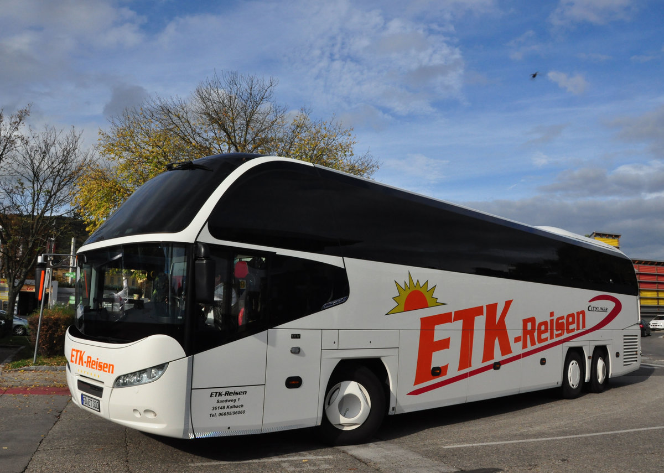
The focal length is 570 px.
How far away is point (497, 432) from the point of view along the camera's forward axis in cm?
838

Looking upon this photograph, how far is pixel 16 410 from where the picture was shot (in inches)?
352

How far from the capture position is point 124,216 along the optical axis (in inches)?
266

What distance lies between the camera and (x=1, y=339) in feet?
76.8

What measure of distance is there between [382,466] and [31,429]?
482cm

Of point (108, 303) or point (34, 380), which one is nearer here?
point (108, 303)

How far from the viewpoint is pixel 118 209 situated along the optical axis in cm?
729

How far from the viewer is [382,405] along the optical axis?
7.55 metres

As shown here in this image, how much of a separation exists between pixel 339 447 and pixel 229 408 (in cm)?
182

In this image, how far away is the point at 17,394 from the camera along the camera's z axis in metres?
10.5

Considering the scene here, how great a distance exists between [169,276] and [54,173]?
22.7m

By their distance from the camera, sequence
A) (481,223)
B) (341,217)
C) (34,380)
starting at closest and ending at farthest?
(341,217), (481,223), (34,380)

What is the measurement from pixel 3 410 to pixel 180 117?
548 inches

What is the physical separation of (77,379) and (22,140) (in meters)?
21.1

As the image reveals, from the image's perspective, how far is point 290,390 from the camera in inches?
256

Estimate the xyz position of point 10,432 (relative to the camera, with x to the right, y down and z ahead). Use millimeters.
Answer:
(-4212, 2576, 7410)

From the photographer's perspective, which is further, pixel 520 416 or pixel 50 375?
pixel 50 375

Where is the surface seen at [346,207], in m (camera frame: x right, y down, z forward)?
(0.19, -0.39, 7.52)

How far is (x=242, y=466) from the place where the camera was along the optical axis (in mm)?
6082

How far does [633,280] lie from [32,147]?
2387 centimetres

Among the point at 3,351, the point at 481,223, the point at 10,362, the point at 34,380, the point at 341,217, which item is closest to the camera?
the point at 341,217

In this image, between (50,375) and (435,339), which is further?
(50,375)

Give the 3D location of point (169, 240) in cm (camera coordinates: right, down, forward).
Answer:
(-169, 4, 586)
